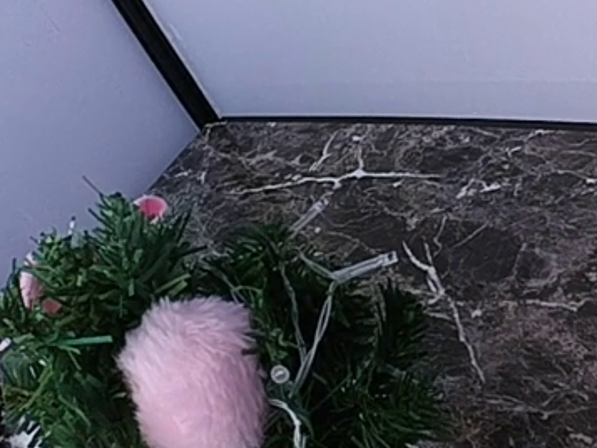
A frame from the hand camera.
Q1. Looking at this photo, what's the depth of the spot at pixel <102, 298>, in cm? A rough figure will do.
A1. Looks like 17 cm.

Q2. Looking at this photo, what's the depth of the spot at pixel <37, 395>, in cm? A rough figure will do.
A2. Looks like 15 cm.

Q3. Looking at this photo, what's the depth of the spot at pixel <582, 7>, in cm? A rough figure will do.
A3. Looks like 45 cm.

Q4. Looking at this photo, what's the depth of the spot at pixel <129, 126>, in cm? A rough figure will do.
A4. Looks like 86 cm.

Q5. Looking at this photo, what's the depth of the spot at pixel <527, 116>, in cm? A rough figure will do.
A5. Looks like 58 cm.

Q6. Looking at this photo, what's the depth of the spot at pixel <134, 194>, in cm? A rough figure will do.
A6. Looks like 88 cm.

